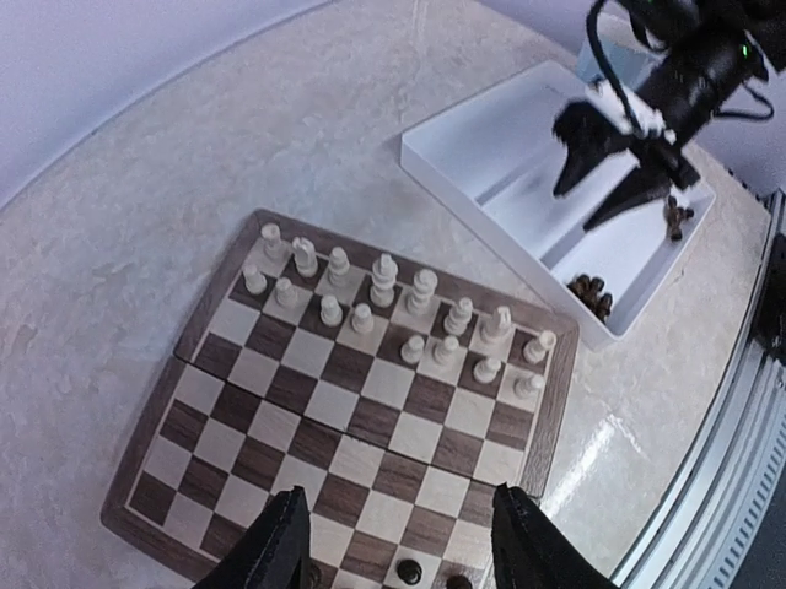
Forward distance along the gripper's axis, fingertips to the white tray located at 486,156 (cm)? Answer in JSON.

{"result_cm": 38.3}

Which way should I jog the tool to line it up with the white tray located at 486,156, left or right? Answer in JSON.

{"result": "right"}

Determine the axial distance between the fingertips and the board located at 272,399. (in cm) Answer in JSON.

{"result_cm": 16.5}

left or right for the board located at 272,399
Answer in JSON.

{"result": "left"}

